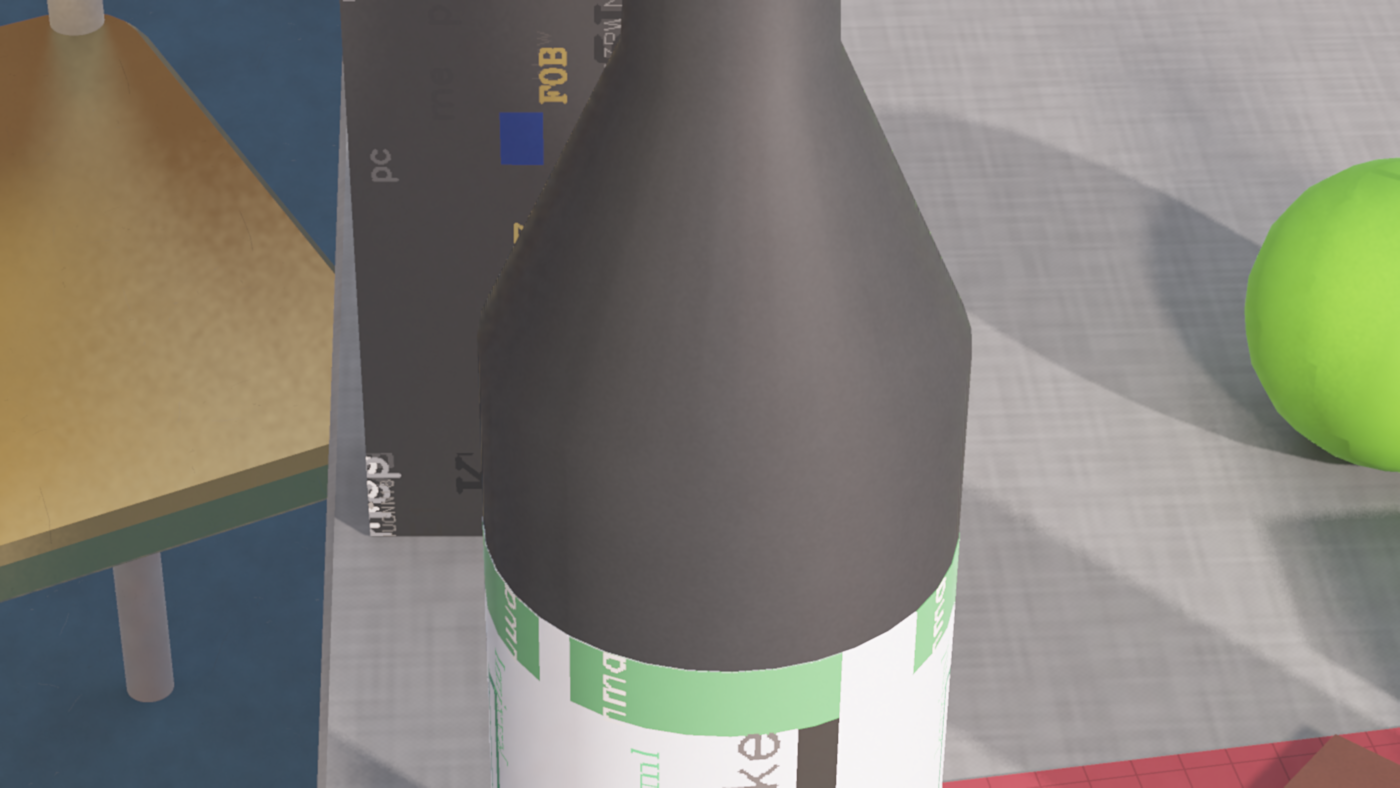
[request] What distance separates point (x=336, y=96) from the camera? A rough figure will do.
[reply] ~261cm
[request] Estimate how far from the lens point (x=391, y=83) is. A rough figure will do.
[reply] ~71cm
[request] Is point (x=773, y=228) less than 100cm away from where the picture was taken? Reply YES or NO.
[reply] YES
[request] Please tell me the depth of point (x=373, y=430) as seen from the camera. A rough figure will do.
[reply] ~76cm
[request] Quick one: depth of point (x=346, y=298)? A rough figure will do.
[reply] ~86cm
